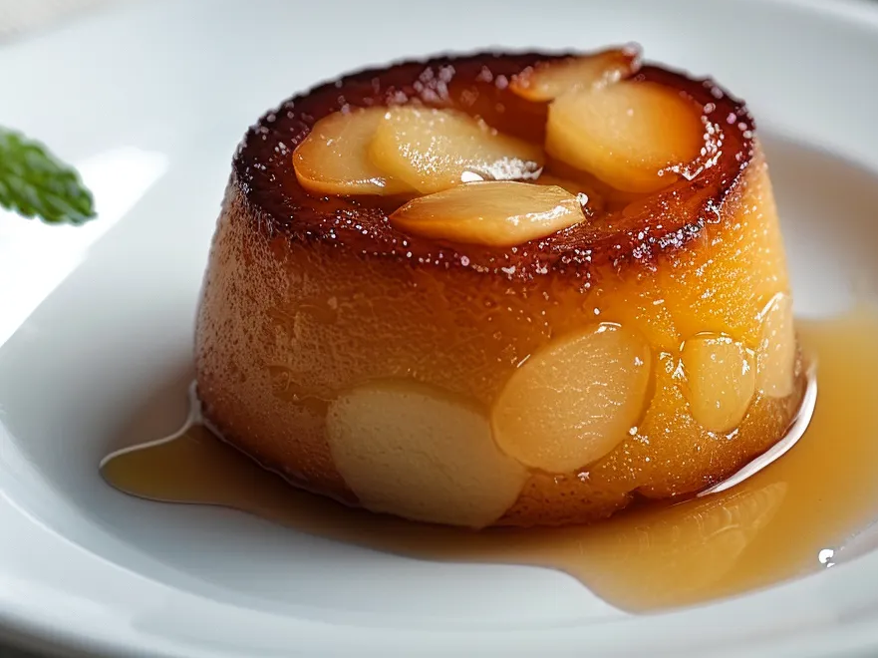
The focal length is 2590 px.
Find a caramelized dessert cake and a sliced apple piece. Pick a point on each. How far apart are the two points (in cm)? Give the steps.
Caramelized dessert cake: at (502, 289), depth ≈ 30.3 cm
Sliced apple piece: at (422, 455), depth ≈ 30.8 cm
Gap in the image plane ≈ 2.2 cm
Depth gap = 30.8 - 30.3 = 0.5 cm
Total distance = √(gap in the image plane² + depth gap²) = √(2.2² + 0.5²) = 2.3 cm
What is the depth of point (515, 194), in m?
0.309
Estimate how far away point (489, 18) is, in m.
0.398
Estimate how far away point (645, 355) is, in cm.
31.0
